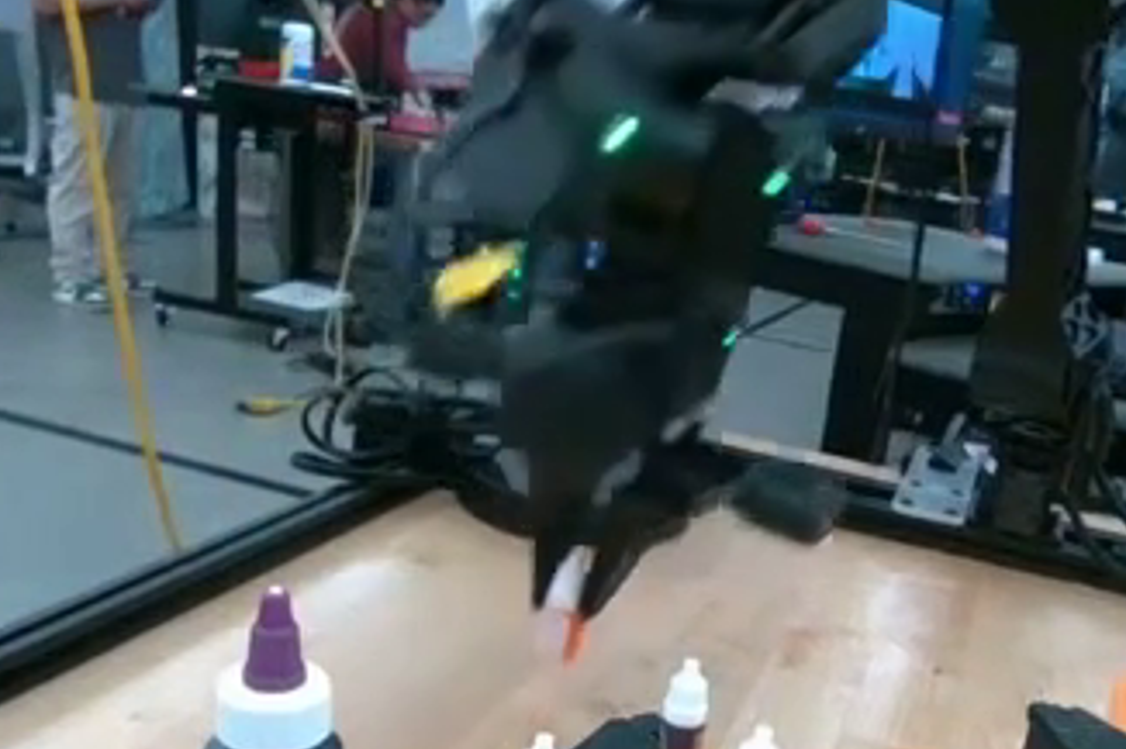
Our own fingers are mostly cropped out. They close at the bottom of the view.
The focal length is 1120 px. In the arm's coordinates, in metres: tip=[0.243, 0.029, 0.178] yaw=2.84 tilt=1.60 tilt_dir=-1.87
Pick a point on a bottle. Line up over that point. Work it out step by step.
Bottle: pixel (564, 629)
Where the gripper would land: below the image
Offset right in the image ≈ -0.059 m
Offset up in the image ≈ 0.348 m
Image right, in the arm's axes = (cos(yaw), sin(yaw)) = (cos(2.84), sin(2.84)) = (-0.955, 0.297)
Image up, in the arm's axes = (-sin(yaw), cos(yaw)) = (-0.297, -0.955)
Move = offset right × image right + offset up × image up = -0.059 × (-0.955, 0.297) + 0.348 × (-0.297, -0.955) = (-0.047, -0.350) m
New position = tip + move = (0.243, 0.029) + (-0.047, -0.350) = (0.196, -0.321) m
Distance to move = √((-0.047)² + (-0.350)²) = 0.353 m
Lined up to begin with (within 0.02 m)? 0.353 ≥ 0.02, so no
